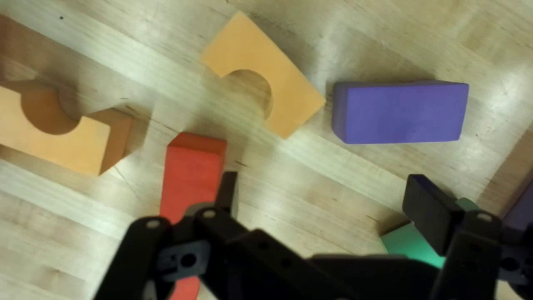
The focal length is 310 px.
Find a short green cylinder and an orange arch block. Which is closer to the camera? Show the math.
Short green cylinder: at (412, 243), depth ≈ 22.9 cm
Orange arch block: at (279, 71), depth ≈ 18.4 cm
Comparison: 18.4 < 22.9
Answer: orange arch block
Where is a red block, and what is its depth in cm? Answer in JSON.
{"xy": [191, 178], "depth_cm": 20.4}
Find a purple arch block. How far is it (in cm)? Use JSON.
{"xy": [404, 112], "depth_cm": 19.2}
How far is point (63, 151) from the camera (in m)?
0.20
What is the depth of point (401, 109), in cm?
19.1
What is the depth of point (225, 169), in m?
0.24
